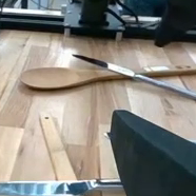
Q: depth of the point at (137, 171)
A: I'd estimate 9.6 centimetres.
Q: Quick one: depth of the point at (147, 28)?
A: It's 76.6 centimetres away.
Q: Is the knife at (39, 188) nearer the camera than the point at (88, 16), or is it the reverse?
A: The knife at (39, 188) is closer.
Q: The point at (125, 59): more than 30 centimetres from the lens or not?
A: Yes
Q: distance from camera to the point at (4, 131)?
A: Close to 40.2 centimetres.
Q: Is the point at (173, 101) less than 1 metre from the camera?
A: Yes
